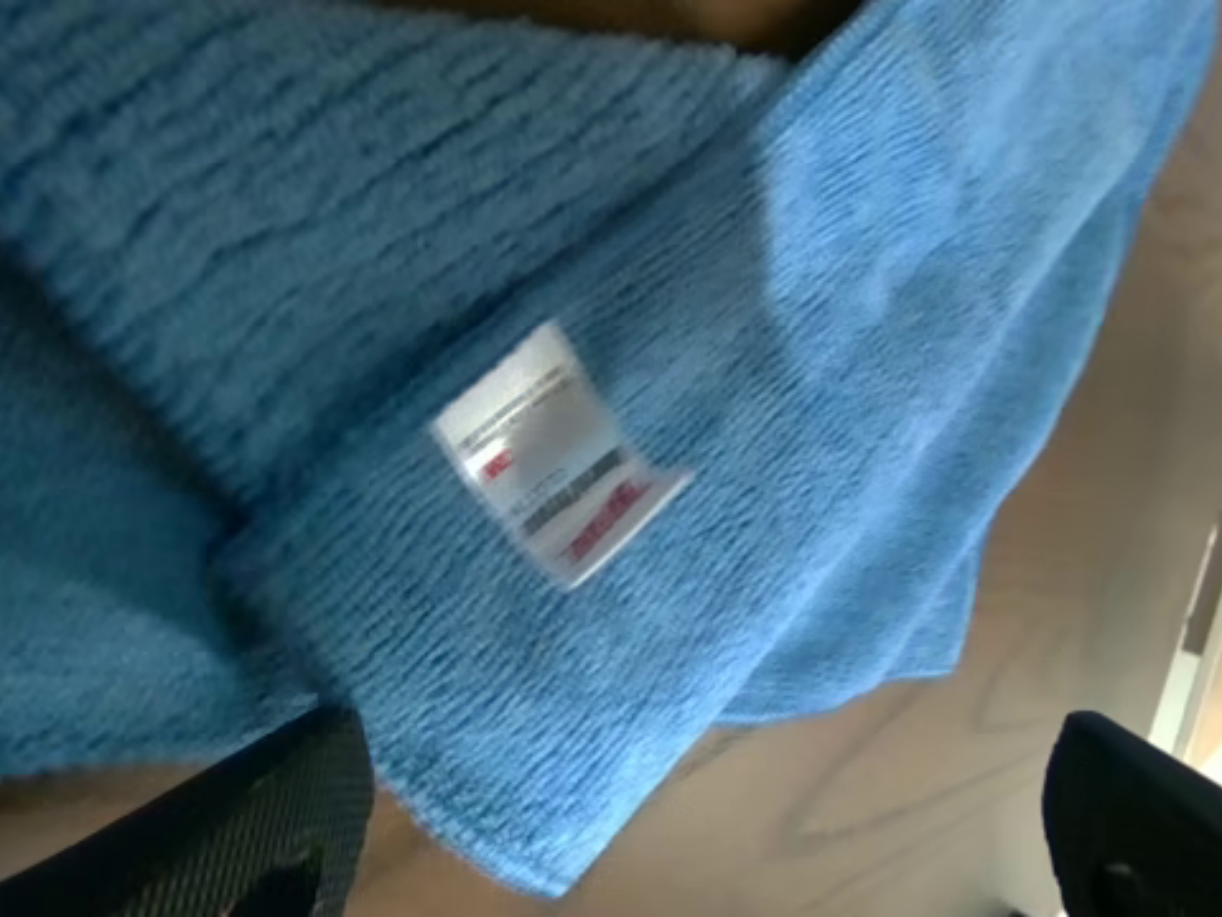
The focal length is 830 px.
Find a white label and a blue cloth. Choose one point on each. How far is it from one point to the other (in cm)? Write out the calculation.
White label: pixel (574, 492), depth ≈ 11.2 cm
Blue cloth: pixel (250, 207), depth ≈ 8.0 cm
Offset in the image plane ≈ 3.9 cm
Depth offset = 11.2 - 8.0 = 3.2 cm
Straight-line distance = √(offset in the image plane² + depth offset²) = √(3.9² + 3.2²) = 5.0 cm
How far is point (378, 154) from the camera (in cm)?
8.8
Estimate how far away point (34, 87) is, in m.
0.066
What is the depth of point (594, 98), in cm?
10.5
